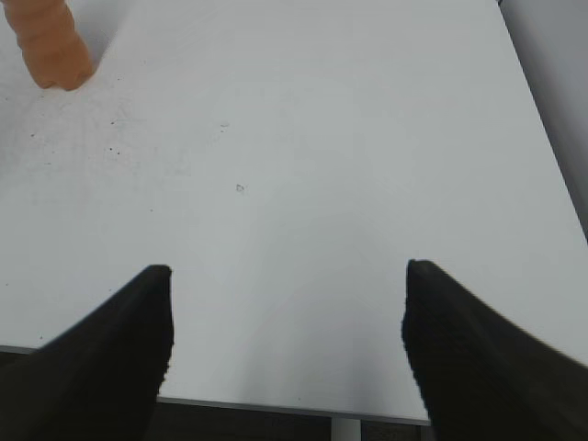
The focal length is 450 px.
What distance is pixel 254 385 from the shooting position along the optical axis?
32.1cm

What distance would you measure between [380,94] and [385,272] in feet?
0.746

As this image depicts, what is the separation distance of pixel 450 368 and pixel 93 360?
0.224ft

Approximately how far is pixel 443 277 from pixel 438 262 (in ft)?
0.976

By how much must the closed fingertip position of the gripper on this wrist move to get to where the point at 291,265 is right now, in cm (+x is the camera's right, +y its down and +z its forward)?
(-0.3, 2.6, 25.7)

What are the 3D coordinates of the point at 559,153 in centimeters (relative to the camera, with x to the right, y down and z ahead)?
(29.1, -5.5, 50.1)

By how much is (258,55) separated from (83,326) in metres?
0.496

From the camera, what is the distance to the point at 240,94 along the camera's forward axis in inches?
19.61

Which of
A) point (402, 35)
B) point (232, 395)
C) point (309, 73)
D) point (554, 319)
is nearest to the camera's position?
point (232, 395)

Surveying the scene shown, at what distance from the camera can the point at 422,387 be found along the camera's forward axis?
11.0 centimetres

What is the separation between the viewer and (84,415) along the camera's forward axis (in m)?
0.071

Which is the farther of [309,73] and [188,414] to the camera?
[309,73]

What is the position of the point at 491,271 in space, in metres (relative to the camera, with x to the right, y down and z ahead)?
(0.167, 0.058, 0.388)

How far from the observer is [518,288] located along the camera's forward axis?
0.380m

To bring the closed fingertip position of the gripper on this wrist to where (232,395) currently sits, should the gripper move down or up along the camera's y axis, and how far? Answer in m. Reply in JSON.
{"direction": "down", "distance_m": 0.108}

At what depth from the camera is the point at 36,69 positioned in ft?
1.480

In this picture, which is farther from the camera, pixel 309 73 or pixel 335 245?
pixel 309 73

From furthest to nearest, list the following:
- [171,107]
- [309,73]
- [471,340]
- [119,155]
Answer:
[309,73] > [171,107] > [119,155] > [471,340]

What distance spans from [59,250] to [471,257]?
347mm

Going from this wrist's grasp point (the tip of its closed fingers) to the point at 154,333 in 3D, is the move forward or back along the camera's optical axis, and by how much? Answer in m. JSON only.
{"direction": "back", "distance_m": 0.018}

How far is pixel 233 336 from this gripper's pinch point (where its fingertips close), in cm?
23.6

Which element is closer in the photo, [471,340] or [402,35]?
[471,340]

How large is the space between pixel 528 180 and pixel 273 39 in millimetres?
334

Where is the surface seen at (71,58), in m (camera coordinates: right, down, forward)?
(-0.225, -0.146, 0.456)

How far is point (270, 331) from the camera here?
0.344 meters

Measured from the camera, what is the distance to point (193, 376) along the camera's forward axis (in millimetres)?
322

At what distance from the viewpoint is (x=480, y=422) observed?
80mm
